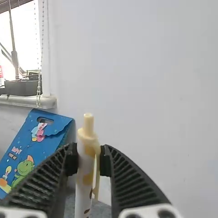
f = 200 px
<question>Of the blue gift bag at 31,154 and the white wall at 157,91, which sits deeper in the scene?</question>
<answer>the blue gift bag</answer>
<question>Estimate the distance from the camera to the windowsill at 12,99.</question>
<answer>around 0.687 m</answer>
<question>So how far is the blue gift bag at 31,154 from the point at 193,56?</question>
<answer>around 0.471 m</answer>
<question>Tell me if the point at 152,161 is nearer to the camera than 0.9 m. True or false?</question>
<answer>true</answer>
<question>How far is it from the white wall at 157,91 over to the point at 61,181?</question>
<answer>around 0.371 m</answer>
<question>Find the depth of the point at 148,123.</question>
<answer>around 0.455 m</answer>
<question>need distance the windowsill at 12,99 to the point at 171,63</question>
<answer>around 0.533 m</answer>
